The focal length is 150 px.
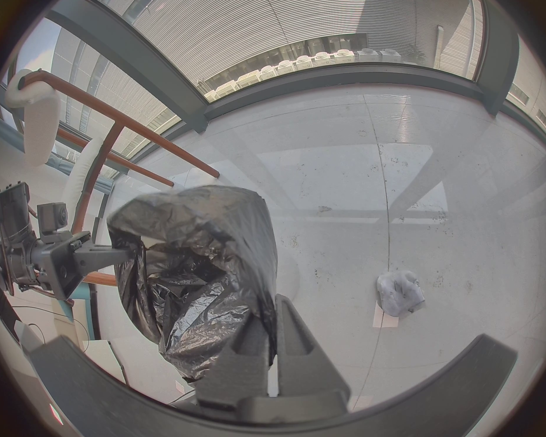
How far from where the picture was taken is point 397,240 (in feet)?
0.954

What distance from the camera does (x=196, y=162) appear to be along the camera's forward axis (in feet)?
1.567

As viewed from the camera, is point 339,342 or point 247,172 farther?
point 247,172

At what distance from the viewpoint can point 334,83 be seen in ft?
1.507

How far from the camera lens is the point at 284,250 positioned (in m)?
0.399

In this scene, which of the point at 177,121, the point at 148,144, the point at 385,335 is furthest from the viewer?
the point at 148,144

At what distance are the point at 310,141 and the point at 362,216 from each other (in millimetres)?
286

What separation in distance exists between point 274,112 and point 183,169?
1.759 feet

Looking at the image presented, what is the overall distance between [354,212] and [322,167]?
159 mm

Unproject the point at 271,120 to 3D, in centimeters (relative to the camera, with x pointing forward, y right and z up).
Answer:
(54.4, -0.7, 39.4)

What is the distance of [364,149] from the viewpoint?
0.373 metres

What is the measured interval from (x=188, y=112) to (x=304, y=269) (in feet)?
2.844

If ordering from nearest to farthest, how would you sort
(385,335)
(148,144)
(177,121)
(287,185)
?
(385,335)
(287,185)
(177,121)
(148,144)

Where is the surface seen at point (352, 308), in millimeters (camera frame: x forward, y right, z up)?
(294, 185, -208)

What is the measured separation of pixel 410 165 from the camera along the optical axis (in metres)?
0.309

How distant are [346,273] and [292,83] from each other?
2.342ft

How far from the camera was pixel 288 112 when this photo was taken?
51.9 cm

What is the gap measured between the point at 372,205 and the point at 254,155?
41.6cm

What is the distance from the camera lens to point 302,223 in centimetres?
39.6

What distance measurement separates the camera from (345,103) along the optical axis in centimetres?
43.1

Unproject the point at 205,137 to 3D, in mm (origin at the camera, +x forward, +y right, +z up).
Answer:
(707, -358, 430)

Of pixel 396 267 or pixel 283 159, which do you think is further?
pixel 283 159

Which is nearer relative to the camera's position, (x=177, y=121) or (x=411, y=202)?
(x=411, y=202)
